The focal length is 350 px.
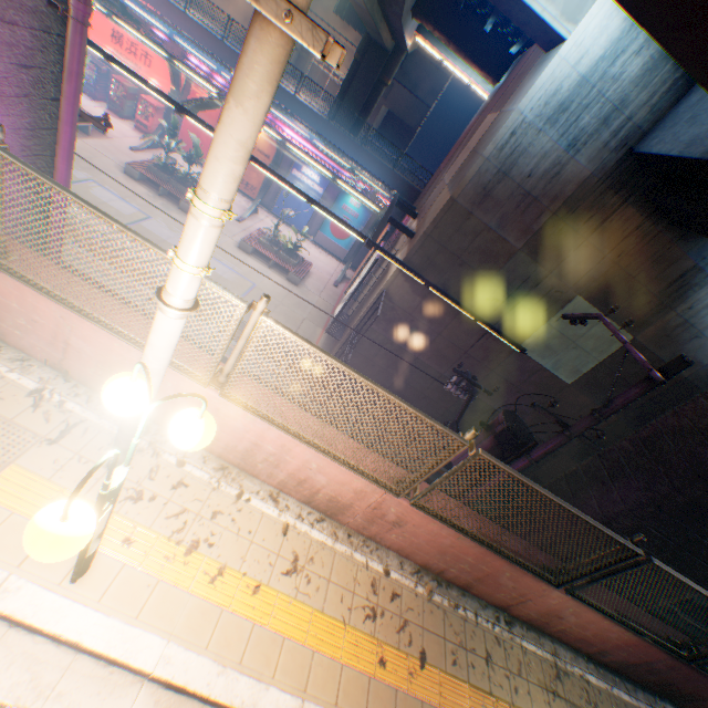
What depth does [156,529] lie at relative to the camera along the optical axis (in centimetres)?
359

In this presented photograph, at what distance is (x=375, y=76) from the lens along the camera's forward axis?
27797mm

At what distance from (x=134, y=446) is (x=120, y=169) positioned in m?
22.8

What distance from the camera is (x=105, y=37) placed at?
70.7 feet

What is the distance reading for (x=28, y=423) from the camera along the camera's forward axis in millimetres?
3607

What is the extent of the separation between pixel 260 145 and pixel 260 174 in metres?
1.73

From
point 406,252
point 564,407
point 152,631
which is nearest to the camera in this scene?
point 152,631

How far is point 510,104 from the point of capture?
12.2 metres

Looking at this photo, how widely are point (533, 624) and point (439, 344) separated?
1135 cm

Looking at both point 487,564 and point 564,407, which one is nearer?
point 487,564

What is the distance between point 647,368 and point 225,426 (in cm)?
588

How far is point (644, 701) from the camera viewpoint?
5.52 m

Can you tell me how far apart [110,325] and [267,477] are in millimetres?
2459

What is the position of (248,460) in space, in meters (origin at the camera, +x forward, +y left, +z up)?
(4.36, 1.30, -1.31)

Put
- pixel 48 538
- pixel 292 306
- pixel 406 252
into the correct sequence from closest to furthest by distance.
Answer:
pixel 48 538, pixel 406 252, pixel 292 306

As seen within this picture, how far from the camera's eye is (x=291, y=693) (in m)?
3.29

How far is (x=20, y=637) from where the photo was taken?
109 inches

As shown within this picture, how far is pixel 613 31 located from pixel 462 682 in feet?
49.1

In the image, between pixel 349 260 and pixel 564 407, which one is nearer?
pixel 564 407

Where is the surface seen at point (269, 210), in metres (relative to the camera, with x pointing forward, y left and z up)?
(25.73, 6.15, 10.41)

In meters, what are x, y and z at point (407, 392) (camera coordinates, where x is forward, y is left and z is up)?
(17.33, -2.63, -1.87)

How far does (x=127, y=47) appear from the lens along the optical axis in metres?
21.6

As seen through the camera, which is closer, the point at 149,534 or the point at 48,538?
the point at 48,538
